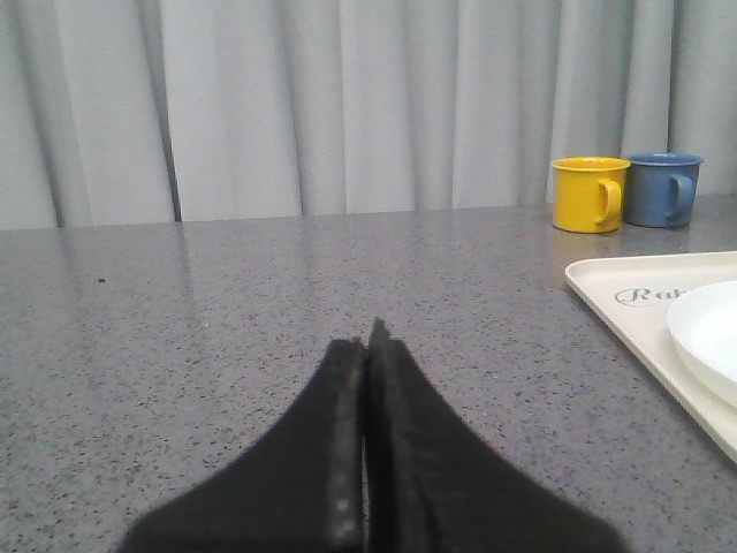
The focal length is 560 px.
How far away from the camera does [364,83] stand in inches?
26.25

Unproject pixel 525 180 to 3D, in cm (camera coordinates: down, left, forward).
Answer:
(-9.1, -20.1, 72.8)

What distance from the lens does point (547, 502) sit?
0.064 meters

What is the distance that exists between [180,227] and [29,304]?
0.789ft

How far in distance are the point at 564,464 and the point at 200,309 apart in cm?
29.4

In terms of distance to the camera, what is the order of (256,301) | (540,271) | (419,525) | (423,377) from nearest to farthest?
(419,525)
(423,377)
(256,301)
(540,271)

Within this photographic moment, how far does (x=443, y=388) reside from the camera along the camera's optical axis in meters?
0.312

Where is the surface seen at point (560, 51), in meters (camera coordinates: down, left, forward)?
(-0.237, -0.227, 0.677)

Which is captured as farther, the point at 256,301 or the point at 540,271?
the point at 540,271

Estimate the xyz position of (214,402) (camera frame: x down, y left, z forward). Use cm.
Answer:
(8.4, 8.5, 31.2)

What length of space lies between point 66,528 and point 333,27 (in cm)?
57.1

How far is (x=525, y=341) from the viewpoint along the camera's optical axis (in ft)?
1.182

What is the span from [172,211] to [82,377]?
0.389 meters

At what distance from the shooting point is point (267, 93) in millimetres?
662

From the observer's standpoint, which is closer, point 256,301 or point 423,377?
point 423,377

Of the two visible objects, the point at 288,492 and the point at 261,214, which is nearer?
the point at 288,492

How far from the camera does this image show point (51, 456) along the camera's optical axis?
27.5cm

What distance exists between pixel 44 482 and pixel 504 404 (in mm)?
222

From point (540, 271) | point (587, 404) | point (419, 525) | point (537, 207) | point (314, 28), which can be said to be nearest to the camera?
point (419, 525)

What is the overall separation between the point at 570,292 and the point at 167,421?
30.0 centimetres

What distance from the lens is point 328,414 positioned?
8.6cm

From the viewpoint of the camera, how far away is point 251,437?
11.06 inches

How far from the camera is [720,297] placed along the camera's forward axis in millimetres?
371
